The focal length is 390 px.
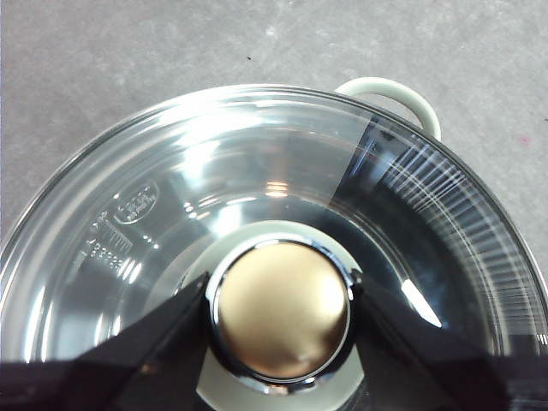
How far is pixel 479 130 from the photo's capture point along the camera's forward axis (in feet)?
1.212

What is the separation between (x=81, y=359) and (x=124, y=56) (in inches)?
14.16

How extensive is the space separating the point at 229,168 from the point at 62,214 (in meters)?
0.083

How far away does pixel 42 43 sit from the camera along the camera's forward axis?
0.375m

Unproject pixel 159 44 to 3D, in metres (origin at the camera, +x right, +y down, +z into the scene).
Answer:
(-0.118, -0.157, 0.381)

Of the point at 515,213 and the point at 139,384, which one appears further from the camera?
the point at 515,213

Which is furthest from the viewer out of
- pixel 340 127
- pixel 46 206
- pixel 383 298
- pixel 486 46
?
pixel 486 46

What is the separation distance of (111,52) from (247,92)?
0.796ft

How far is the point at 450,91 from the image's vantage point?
38.3cm

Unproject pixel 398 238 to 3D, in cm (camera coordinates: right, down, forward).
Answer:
(6.6, 1.8, 21.7)

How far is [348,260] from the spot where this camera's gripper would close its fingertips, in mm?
26

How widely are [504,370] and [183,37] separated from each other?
39.8 centimetres

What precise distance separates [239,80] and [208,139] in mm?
187

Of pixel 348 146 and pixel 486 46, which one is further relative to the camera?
pixel 486 46

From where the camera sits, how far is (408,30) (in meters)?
0.408

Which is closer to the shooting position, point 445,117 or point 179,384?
point 179,384

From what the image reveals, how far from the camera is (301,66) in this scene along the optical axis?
38.3 centimetres

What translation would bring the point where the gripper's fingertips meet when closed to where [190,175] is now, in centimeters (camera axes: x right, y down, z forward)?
(-4.8, -4.3, 7.6)

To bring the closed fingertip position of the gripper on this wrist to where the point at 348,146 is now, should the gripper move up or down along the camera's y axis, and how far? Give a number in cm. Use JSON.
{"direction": "up", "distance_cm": 5.9}

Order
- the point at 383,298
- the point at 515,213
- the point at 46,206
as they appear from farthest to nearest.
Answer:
the point at 515,213
the point at 46,206
the point at 383,298

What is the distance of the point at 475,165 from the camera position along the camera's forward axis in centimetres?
35.6

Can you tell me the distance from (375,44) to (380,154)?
238 millimetres

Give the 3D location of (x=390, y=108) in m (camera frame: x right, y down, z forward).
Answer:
(0.105, -0.093, 0.369)

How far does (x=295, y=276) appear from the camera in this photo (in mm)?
113

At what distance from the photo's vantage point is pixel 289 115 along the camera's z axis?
20.7 cm

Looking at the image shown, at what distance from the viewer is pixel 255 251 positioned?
116mm

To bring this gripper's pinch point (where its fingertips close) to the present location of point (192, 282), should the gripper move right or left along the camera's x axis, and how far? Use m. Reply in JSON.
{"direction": "left", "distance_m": 0.028}
